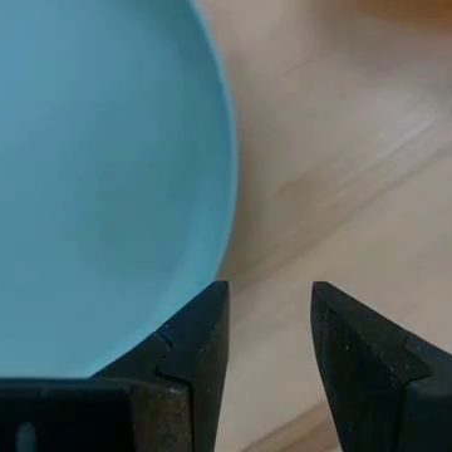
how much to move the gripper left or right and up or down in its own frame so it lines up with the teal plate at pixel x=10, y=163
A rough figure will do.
Left: 9 cm; up: 3 cm.

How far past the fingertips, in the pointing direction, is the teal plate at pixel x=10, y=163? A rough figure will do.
~4 cm.

